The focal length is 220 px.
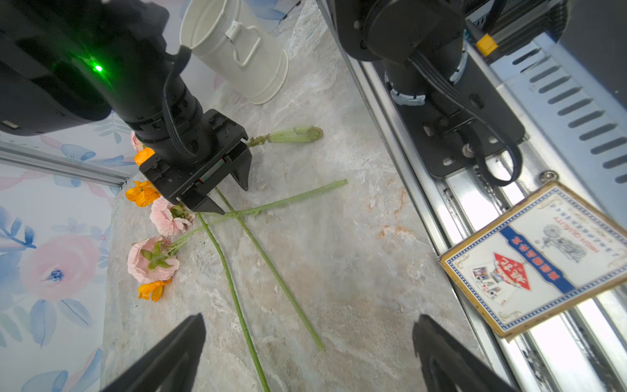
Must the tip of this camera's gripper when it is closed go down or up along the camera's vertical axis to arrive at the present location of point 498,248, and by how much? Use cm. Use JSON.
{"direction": "up", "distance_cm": 2.0}

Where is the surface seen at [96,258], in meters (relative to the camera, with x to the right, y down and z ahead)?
(-0.550, 0.139, 0.569)

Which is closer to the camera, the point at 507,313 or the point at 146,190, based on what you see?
the point at 507,313

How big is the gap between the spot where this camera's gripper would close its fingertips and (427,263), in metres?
0.15

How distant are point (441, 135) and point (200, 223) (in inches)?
14.63

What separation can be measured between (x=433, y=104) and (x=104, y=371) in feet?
2.48

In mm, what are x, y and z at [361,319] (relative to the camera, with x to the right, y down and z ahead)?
(52, 108, 214)

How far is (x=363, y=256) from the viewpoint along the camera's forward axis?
0.736 feet

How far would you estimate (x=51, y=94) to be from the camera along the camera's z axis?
14.4cm

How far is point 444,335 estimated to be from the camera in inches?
3.06

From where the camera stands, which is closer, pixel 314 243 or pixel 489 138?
pixel 489 138

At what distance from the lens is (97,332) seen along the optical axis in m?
0.52

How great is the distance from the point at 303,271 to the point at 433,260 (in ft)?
0.44

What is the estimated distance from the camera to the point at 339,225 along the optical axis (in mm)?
244

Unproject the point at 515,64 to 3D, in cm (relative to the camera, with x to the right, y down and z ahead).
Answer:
(17.5, -10.8, 18.5)

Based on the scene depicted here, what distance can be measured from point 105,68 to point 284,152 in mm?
195

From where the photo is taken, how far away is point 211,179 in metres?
0.23

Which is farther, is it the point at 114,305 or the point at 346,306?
the point at 114,305

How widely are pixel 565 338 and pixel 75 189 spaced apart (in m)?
0.92

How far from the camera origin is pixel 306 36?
327 mm

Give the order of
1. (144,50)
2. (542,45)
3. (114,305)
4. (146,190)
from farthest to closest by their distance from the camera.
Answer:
(114,305), (146,190), (542,45), (144,50)

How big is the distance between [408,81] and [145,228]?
1.842 ft

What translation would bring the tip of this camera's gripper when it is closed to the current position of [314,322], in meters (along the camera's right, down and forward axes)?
(0.008, 0.073, 0.145)

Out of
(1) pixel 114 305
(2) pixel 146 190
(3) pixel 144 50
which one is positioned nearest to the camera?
(3) pixel 144 50

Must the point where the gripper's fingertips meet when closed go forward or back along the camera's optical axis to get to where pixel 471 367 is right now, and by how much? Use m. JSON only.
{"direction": "back", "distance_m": 0.030}

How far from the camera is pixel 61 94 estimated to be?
0.485 feet

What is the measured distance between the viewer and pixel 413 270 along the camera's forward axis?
199mm
